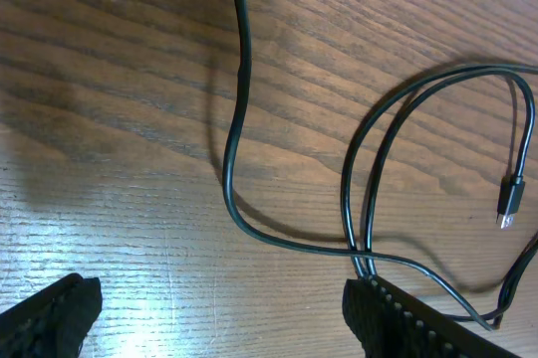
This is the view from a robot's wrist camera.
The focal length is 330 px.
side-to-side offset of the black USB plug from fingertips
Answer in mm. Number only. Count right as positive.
233
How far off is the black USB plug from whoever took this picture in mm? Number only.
258
